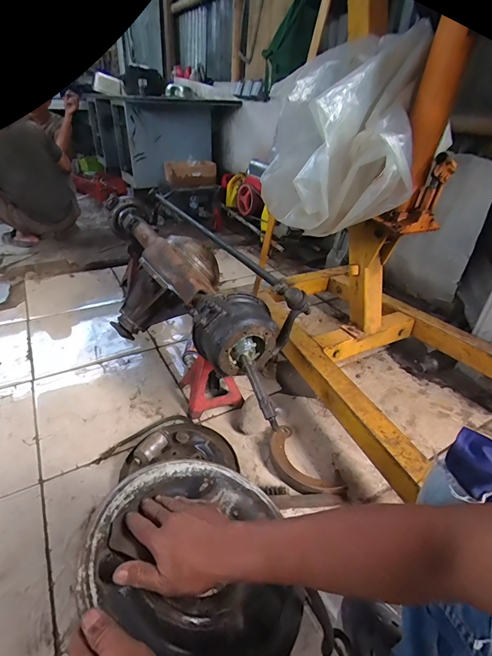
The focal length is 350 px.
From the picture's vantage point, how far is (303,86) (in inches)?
28.55

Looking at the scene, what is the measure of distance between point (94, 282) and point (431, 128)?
154.1 centimetres

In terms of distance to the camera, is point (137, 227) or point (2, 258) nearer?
point (137, 227)

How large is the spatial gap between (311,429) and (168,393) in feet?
1.481

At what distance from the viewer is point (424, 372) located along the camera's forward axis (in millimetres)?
1196

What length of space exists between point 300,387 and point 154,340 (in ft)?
1.905

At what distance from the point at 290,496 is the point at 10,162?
6.205 ft

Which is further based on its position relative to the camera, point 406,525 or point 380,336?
point 380,336

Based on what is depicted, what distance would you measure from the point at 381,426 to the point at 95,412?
0.780 meters

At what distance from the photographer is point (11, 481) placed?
0.825 metres

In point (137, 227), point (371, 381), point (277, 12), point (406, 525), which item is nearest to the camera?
point (406, 525)

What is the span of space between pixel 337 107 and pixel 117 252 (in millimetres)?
1442

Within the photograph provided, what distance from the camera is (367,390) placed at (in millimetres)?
1161

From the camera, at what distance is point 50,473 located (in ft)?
2.790

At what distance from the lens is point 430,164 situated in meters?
0.787

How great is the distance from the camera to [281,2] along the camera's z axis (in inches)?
66.71

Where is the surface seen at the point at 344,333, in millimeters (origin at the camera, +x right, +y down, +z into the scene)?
(317, 17, 1122)

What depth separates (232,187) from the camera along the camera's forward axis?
2418 mm

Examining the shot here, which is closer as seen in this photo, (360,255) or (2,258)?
(360,255)

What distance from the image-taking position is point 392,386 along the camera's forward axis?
1169mm

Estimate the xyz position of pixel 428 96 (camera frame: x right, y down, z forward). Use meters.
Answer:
(0.378, -0.479, 0.721)

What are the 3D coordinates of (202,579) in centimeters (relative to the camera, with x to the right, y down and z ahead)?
(-4.5, 25.8, 35.7)

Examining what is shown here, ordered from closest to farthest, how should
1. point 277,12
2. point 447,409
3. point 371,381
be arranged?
point 447,409, point 371,381, point 277,12
